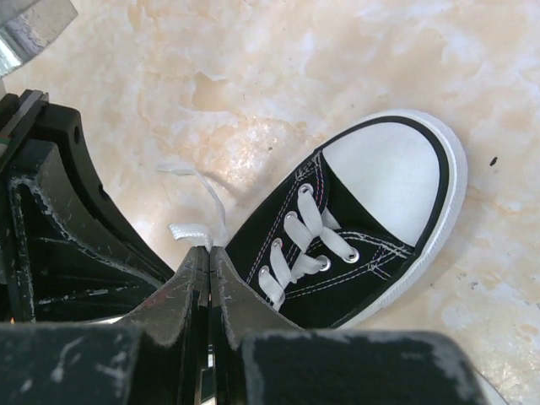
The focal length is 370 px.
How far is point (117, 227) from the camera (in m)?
0.176
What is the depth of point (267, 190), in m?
0.253
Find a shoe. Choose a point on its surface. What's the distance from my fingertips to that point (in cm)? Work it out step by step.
Where the fingertips would meet: at (209, 255), depth: about 14.9 cm
Shoe: at (331, 249), depth: about 19.4 cm
Forward = object depth - fingertip depth = 19.4 - 14.9 = 4.5 cm
Right of the fingertips: about 6.4 cm
Down from the fingertips: about 0.3 cm
Distance = sqrt(forward^2 + right^2 + down^2) = sqrt(4.5^2 + 6.4^2 + 0.3^2) = 7.8 cm
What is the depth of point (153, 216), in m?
0.298
